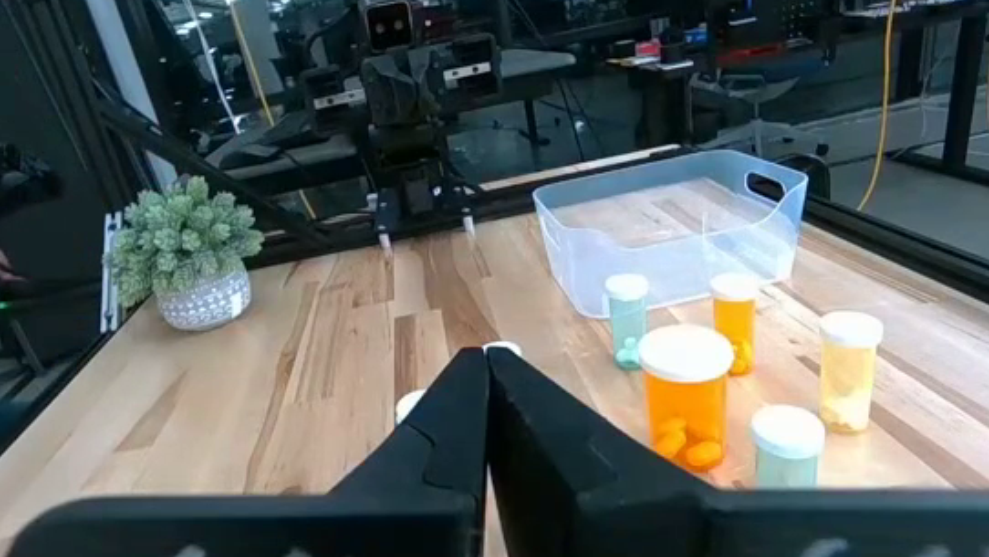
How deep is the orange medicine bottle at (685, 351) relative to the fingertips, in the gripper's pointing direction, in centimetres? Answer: Around 16.6 centimetres.
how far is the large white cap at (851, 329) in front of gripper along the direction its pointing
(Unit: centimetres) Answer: Around 16.9 centimetres.
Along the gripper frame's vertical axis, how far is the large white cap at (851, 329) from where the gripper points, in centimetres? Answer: 7.7 centimetres down.
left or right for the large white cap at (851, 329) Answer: Right.
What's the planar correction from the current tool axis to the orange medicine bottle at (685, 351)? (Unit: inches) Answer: 4.4 inches to the right, 3.4 inches down.
